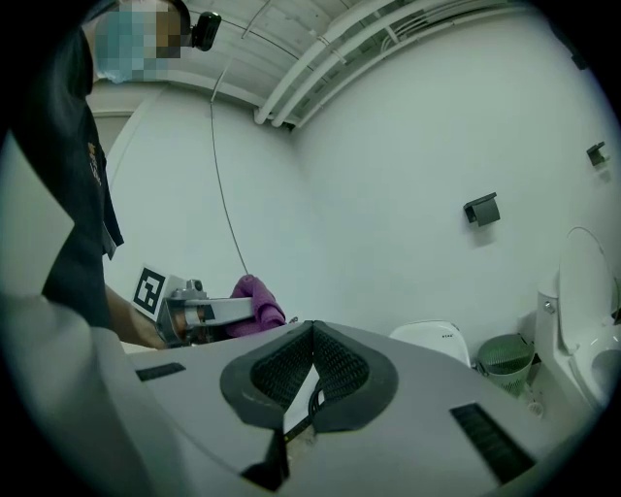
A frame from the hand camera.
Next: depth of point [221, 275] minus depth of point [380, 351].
about 61.6 centimetres
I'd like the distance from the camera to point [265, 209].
about 98.7 centimetres
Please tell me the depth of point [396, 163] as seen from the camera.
about 82.4 centimetres
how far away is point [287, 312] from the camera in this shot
about 87.0 centimetres
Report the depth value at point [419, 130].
about 67.8 centimetres
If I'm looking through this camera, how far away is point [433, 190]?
about 69.0 centimetres
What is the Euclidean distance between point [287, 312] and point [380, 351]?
about 90.6 centimetres
